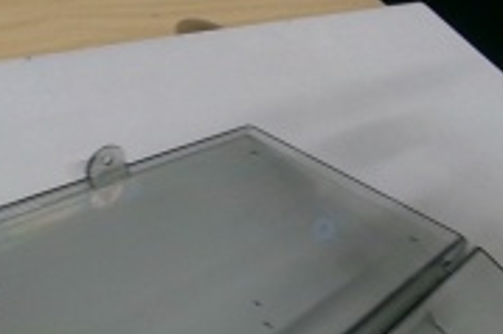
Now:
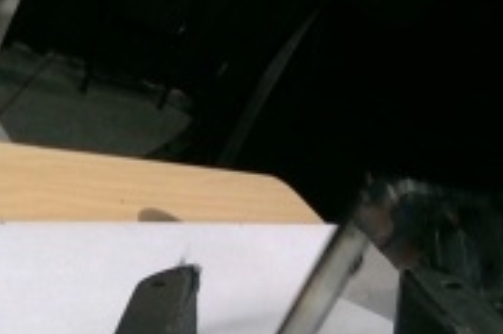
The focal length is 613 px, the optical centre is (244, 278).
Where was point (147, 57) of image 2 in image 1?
out of view
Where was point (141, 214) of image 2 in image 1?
[178, 27]
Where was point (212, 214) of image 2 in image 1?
[256, 14]
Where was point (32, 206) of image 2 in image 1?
[59, 35]
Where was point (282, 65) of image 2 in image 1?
out of view
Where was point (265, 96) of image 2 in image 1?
out of view
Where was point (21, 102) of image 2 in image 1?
out of view
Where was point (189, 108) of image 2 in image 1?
out of view
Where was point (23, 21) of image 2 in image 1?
out of view
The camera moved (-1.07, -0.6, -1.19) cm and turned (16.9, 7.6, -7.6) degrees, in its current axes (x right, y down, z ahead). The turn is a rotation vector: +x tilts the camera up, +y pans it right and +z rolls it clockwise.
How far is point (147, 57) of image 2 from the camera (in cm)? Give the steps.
Same point in image 1: out of view, so can't triangulate
Estimated depth ≈ 237.1 cm
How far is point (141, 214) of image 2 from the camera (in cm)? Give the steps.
Same point in image 1: (178, 27)
Lens distortion: small
Corrected for the turn = (178, 27) rotated by (-16.9, -7.6, 7.6) degrees = (122, 206)
Shift in x = 122 - 141 = -19 px
Pixels from centre = 122 - 244 = -122 px
Depth = (focal length × move right - pixels from centre × move ahead) / shift = (613 × (-1.07) - (-122) × (-1.19)) / (-19) = (-655.91 - 145.18) / (-19) = -801.09 / (-19) = 42.2 cm
